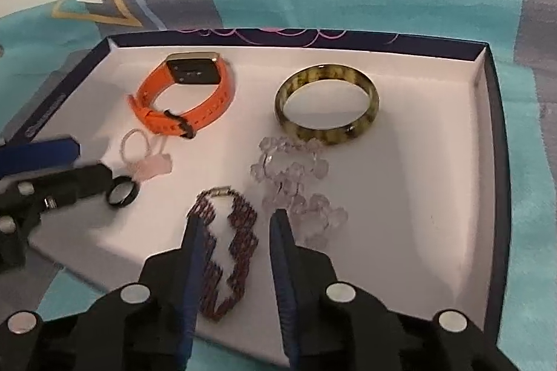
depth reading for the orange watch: 25.7 cm
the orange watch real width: 6.6 cm
